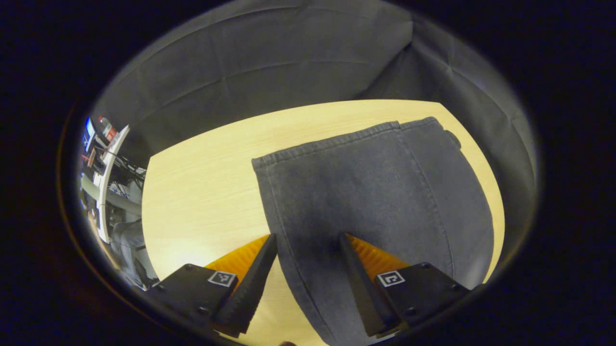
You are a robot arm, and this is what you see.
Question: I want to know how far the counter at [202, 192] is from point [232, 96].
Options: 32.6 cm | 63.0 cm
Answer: 63.0 cm

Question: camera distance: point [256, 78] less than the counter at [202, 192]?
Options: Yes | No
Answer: No

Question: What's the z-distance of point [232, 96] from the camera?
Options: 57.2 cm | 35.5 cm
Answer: 57.2 cm

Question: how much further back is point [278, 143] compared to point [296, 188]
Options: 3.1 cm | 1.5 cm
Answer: 3.1 cm

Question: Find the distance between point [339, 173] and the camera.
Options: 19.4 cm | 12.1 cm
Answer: 19.4 cm

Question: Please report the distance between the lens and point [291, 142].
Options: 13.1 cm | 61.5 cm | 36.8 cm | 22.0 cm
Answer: 22.0 cm

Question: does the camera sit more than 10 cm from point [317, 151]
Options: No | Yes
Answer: Yes

